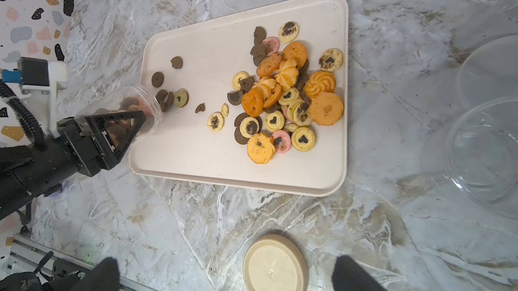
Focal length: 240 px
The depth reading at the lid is 29.7 centimetres.
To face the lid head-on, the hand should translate 6.0 centimetres right and 18.8 centimetres down.
